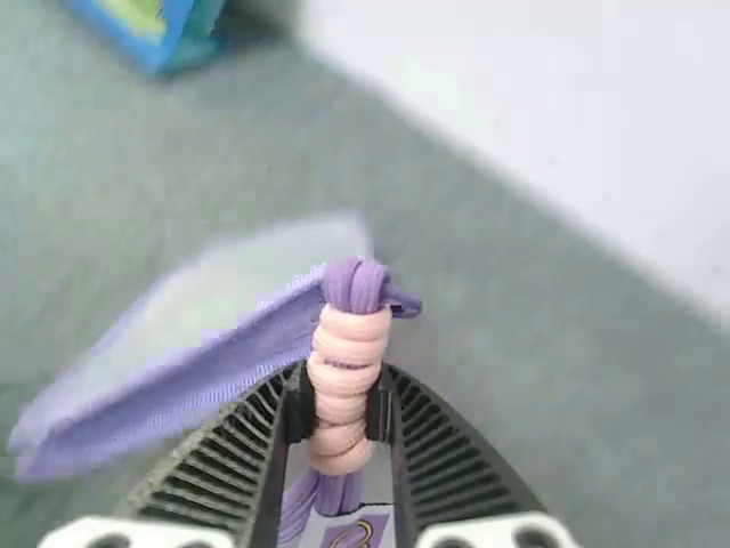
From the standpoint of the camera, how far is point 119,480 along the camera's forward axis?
0.267 m

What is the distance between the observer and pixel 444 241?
0.405 meters

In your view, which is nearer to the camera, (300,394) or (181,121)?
(300,394)

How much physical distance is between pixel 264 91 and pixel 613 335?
356mm

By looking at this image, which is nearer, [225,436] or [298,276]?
[225,436]

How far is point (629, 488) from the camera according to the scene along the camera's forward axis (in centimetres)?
32.1

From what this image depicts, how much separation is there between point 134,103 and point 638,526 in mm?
473

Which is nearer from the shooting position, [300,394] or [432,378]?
[300,394]

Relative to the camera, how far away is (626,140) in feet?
1.263

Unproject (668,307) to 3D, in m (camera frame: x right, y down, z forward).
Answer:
(0.234, 0.026, 0.413)

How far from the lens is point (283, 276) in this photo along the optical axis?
1.173ft

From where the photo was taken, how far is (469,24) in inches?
16.01

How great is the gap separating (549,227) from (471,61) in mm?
152

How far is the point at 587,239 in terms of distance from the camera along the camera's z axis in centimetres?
43.9

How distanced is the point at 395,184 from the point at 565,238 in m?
0.150

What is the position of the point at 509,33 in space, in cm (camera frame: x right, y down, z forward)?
(10.1, -18.3, 39.2)

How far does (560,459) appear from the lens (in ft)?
1.059

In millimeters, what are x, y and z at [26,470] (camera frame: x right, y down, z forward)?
(-178, 100, 261)

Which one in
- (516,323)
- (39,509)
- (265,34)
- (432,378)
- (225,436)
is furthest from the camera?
(265,34)

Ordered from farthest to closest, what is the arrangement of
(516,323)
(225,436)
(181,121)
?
(181,121) > (516,323) > (225,436)

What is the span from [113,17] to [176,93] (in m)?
0.088

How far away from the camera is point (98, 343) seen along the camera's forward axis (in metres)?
0.306

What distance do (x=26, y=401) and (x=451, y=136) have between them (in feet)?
1.248
